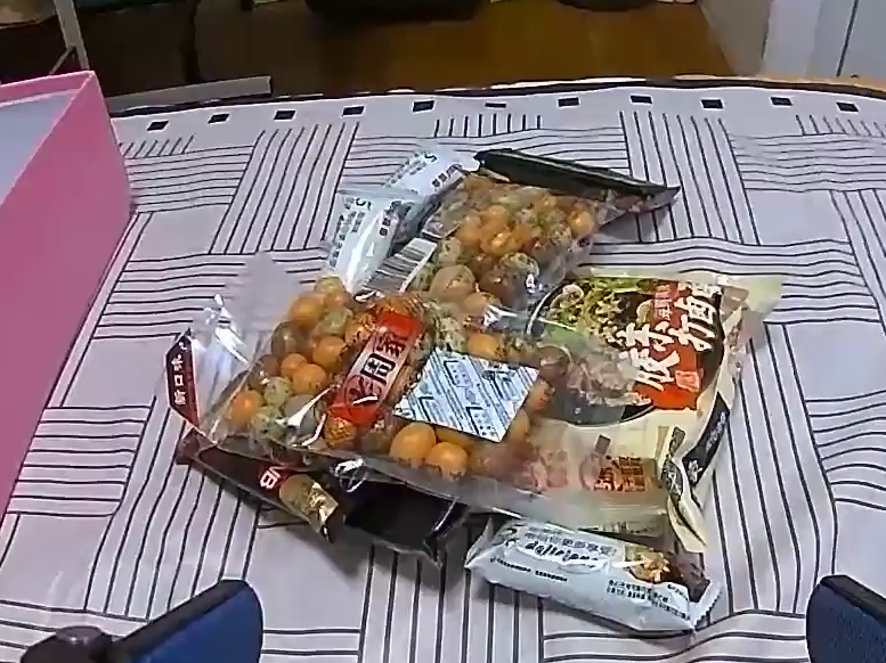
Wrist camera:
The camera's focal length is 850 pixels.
So how far away from us is the dark red corner tag at [179, 368] in this picture?
A) 356 millimeters
B) 218 millimeters
A
So how far away from us is the white snack bar wrapper at [630, 583] in this picture?
A) 317 millimeters
B) 211 millimeters
A
So how far away from us is the snack bag at [680, 327] in this picture?
A) 174 millimeters
B) 819 millimeters
C) 377 millimeters
D) 1777 millimeters
C
I'm about to grab the white snack bar wrapper at [630, 583]. How wide is it?
A) 31 millimeters
B) 17 millimeters
A
Tell me how long the white snack bar wrapper at [630, 583] is, end to end.
A) 188 millimeters
B) 92 millimeters
C) 45 millimeters
B
What is the Euclidean distance between the dark red corner tag at [179, 368] and the snack bag at [680, 327]?
A) 364 millimeters
B) 225 millimeters
B
